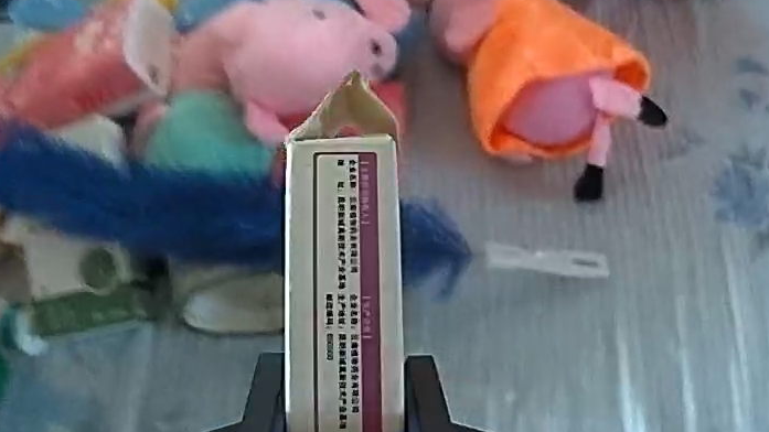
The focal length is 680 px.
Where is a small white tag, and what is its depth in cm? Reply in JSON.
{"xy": [548, 262], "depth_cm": 42.2}
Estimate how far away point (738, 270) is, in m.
0.416
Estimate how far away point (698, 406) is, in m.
0.370
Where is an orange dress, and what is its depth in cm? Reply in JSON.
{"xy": [537, 64], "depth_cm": 42.8}
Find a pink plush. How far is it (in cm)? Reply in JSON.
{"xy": [284, 53], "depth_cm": 40.8}
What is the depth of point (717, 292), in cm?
41.0
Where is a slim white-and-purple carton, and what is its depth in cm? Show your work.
Pixel: (344, 306)
Opposite edges: (285, 400), (404, 399)
Size in pixels = √((404 - 285)² + (400 - 399)²) = 119 px
Physical size ≈ 1.9 cm
Depth = focal length · physical size / size in pixels = 680 · 1.9 / 119 = 10.9 cm
